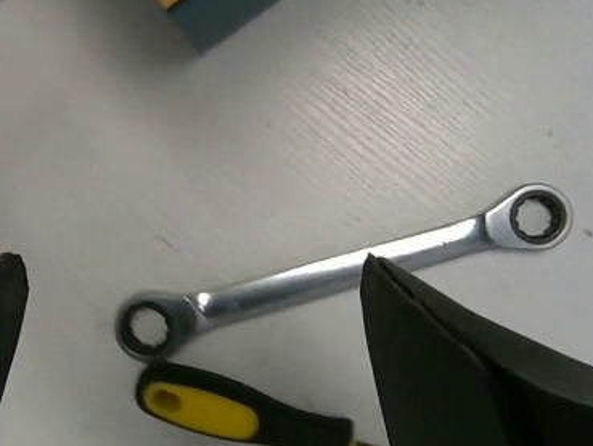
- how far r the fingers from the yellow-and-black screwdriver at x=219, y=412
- 0.172 m
